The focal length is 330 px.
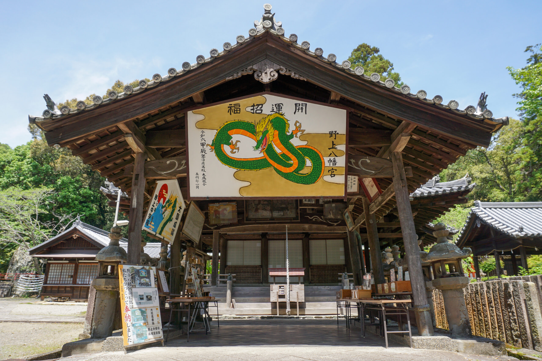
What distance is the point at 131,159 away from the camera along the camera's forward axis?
322 inches

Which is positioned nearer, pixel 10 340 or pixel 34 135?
pixel 10 340

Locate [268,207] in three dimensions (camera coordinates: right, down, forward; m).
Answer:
(-0.10, 1.16, 14.20)

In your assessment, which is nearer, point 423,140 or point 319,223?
point 423,140

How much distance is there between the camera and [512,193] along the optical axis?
3117 centimetres

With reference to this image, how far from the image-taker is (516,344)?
17.3ft

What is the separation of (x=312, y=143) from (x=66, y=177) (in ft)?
115

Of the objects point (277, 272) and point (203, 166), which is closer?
point (203, 166)

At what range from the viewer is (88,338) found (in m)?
5.84

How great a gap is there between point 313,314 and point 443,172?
1316 inches

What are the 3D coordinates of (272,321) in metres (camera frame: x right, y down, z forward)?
(0.04, 4.73, 11.04)

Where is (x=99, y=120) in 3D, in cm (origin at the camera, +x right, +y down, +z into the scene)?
(-319, -113, 615)

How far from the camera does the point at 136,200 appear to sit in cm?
679

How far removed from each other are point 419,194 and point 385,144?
532 cm

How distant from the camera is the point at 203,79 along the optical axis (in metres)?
6.40

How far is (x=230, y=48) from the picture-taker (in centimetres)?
609

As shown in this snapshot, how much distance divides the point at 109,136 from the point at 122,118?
2.99 feet

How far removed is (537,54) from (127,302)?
34.3 m

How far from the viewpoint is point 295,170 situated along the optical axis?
283 inches

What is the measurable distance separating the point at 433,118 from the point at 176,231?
654cm

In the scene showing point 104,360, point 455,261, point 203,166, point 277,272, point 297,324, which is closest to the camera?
point 104,360

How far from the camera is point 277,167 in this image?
7164mm

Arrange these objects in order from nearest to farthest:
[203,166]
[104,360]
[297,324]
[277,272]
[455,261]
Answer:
1. [104,360]
2. [455,261]
3. [203,166]
4. [297,324]
5. [277,272]
